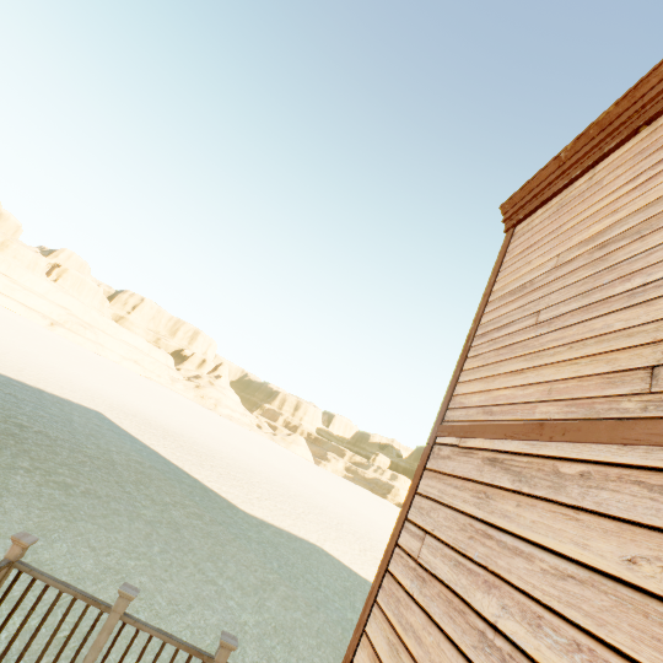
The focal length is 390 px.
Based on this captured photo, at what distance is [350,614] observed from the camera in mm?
9523

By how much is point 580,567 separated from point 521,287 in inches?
114

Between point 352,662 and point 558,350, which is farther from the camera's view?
point 352,662

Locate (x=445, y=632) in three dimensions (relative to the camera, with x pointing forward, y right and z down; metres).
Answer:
(2.85, 0.80, 2.09)

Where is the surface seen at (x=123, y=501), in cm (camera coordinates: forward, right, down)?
(909, -464, 377)

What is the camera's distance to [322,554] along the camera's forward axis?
547 inches

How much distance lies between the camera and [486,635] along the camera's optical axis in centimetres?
249

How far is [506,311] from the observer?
14.3 ft

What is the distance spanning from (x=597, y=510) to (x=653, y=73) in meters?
3.88

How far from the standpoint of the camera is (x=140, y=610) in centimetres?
549

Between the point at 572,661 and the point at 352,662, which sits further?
the point at 352,662

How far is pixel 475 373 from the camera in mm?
4326

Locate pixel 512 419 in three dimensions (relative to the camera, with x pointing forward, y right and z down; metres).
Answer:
(3.29, 1.51, 0.72)

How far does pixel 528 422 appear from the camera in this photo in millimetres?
3036

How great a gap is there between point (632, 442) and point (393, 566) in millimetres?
2733

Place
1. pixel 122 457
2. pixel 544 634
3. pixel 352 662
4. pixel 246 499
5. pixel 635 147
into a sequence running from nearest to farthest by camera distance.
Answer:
pixel 544 634, pixel 635 147, pixel 352 662, pixel 122 457, pixel 246 499

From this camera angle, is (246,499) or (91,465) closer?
(91,465)

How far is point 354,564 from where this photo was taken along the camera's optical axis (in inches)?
589

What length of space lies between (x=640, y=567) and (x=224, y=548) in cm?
946

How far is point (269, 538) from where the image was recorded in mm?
12412

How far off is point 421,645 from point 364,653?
1008 millimetres

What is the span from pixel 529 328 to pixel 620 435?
1642 millimetres

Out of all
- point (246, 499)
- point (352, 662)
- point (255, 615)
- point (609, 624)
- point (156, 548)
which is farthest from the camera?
point (246, 499)
